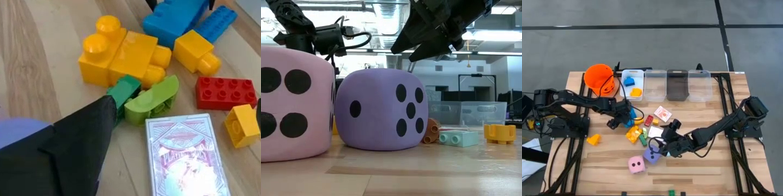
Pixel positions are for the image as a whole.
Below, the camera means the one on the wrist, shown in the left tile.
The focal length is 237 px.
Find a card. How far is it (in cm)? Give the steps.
Pixel: (182, 148)
Edges: (148, 161), (219, 154)
Size in the image = √((219 - 148)² + (161 - 154)²) = 71 px
Real size ≈ 6.6 cm
Depth = focal length × real size / size in the image = 237 × 6.6 / 71 = 22.0 cm
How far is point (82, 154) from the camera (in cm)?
7.5
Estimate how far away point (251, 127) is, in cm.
22.4
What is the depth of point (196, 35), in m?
0.298
